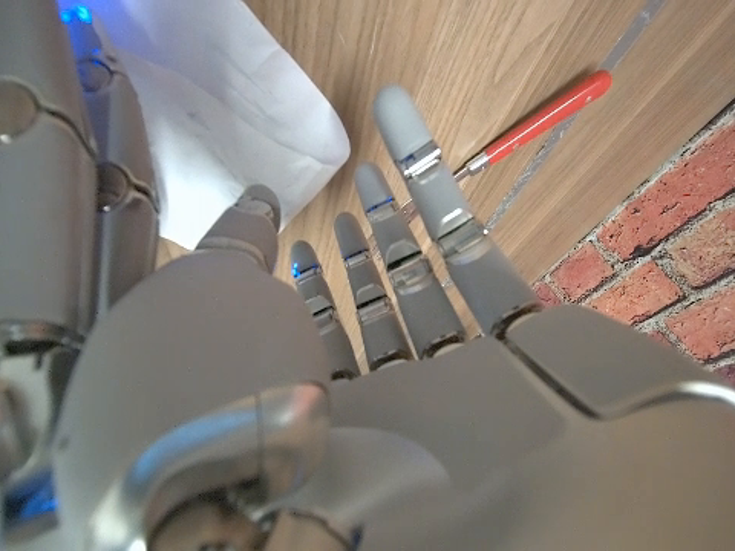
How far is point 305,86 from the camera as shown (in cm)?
15.2

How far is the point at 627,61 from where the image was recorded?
245 mm

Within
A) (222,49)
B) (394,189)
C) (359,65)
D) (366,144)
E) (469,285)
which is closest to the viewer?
(469,285)

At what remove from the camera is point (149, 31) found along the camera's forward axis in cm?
11.7

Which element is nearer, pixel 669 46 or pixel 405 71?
pixel 405 71

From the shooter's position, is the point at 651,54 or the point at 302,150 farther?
the point at 651,54

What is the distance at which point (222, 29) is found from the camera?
12.6 cm

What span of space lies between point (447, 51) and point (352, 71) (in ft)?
0.17

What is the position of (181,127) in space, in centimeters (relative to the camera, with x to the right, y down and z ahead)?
(-8.3, -6.0, 14.7)

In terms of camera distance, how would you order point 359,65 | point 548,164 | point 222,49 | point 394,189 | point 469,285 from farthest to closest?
1. point 548,164
2. point 394,189
3. point 359,65
4. point 222,49
5. point 469,285

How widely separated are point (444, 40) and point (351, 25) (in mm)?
51

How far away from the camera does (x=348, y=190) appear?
0.726ft

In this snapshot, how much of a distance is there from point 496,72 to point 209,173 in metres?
0.17

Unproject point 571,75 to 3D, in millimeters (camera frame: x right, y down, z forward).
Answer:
(130, -117, 231)

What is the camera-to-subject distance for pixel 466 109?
0.700 ft

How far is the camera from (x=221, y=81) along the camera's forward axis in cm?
14.0

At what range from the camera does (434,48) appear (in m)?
0.17

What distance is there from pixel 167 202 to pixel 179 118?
4.5 cm

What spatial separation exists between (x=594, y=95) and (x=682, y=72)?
0.11 metres

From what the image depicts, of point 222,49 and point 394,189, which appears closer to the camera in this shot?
point 222,49

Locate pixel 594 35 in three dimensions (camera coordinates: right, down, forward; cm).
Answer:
(13.3, -12.9, 21.4)

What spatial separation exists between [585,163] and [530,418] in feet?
1.14

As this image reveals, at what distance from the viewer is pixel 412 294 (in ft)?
0.40
